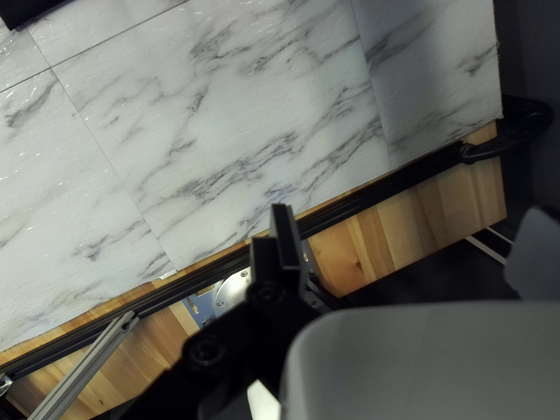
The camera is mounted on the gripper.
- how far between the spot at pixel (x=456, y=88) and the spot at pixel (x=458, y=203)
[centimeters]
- 16.8 cm
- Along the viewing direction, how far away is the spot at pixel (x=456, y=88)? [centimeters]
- 52.2 cm
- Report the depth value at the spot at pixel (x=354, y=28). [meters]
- 0.453 m
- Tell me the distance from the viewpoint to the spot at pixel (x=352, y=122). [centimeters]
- 50.1 cm
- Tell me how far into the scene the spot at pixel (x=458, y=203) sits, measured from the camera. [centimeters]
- 61.2 cm
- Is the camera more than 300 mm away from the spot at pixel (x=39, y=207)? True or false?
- true
